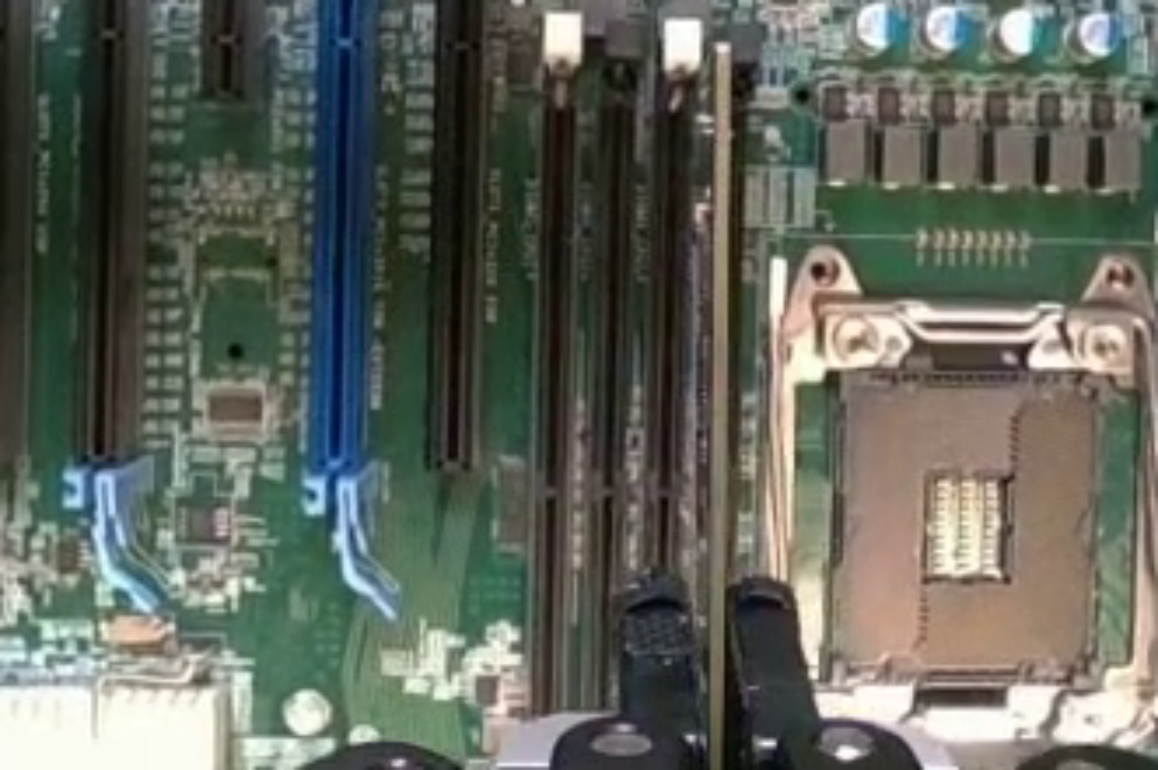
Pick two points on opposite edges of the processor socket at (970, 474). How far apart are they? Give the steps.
True size ≈ 7.3 cm
Opposite edges: (963, 690), (977, 295)
Size in pixels = √((977 − 963)² + (690 − 295)²) = 395 px
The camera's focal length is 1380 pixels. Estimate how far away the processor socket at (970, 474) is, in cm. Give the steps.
Depth = focal length × true size ÷ size in pixels = 1380 × 7.3 ÷ 395 = 25.5 cm
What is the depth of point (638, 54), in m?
0.236
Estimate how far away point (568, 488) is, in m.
0.251
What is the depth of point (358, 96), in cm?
24.2
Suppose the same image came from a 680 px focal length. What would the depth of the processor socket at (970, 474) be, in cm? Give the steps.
Depth = focal length × true size ÷ size in pixels = 680 × 7.3 ÷ 395 = 12.6 cm
